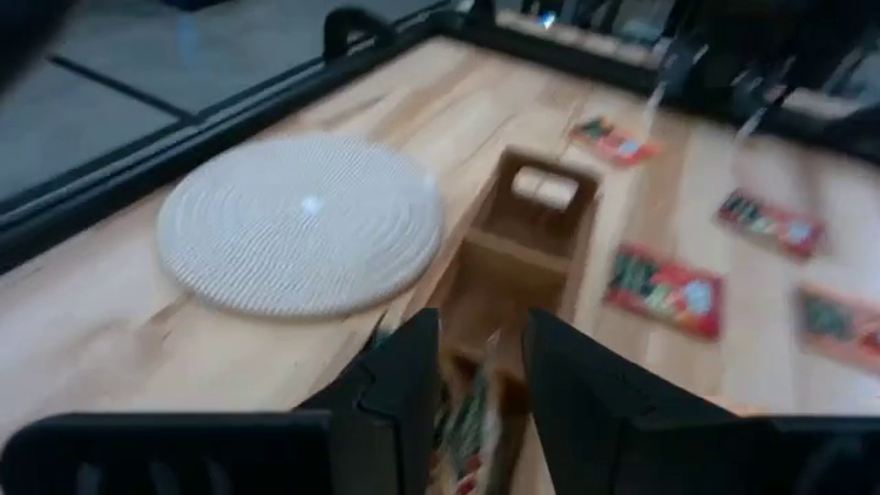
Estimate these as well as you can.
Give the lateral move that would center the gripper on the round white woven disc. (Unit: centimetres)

The sideways correction needed to align the end effector with the round white woven disc is 11.0 cm left.

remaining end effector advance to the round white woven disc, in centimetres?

For the fingertips to be even with the round white woven disc, the arm must advance 19.9 cm.

